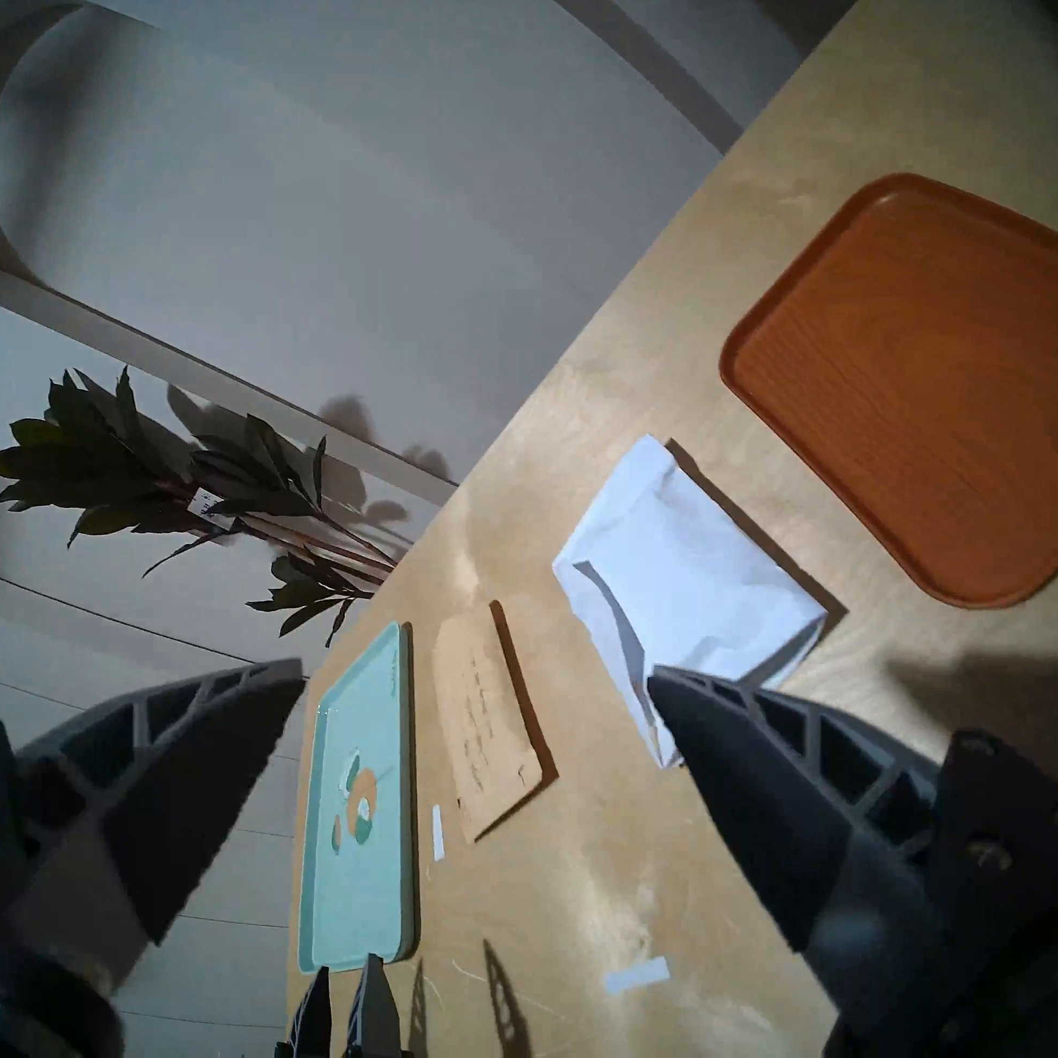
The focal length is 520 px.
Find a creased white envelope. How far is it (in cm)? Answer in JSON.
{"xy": [666, 583], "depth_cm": 28.1}
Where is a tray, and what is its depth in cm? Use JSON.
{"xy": [359, 881], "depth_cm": 48.4}
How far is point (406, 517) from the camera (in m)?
1.792
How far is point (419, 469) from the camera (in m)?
1.891
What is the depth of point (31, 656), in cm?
193.1
